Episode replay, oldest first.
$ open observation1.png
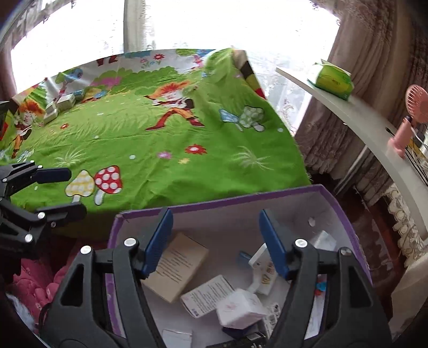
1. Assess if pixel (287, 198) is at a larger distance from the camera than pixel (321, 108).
No.
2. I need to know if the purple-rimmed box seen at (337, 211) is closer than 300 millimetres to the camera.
Yes.
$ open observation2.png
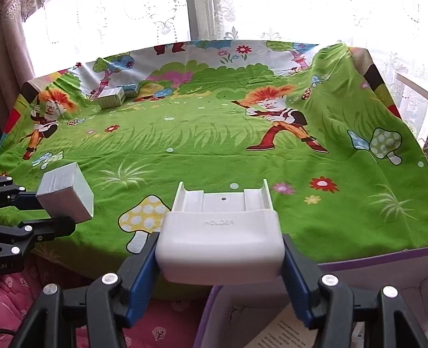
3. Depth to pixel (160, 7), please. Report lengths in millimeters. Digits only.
560
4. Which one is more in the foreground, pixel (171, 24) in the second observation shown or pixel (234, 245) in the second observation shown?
pixel (234, 245) in the second observation shown
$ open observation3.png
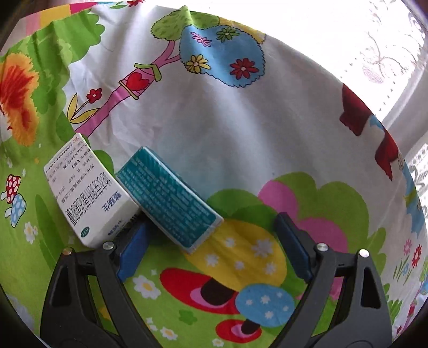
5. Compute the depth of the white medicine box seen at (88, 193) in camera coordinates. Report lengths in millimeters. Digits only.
75
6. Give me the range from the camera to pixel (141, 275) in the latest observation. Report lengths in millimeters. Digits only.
91
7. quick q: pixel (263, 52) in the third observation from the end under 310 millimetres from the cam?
No.
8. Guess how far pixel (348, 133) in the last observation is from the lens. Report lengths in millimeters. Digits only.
104
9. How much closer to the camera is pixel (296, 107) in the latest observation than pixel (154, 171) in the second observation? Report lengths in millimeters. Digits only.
172
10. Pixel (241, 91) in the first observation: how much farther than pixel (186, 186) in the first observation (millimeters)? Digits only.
123
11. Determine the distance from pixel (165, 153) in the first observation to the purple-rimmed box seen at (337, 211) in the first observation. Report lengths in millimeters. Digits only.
293
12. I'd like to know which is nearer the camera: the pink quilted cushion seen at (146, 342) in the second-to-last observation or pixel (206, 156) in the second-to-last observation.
pink quilted cushion seen at (146, 342) in the second-to-last observation
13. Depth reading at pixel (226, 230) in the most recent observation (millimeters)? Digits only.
111
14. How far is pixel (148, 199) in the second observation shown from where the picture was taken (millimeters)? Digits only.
248
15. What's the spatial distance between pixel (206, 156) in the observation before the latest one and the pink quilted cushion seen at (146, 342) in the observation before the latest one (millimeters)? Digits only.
245
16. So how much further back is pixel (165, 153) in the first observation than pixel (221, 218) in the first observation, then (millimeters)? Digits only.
39
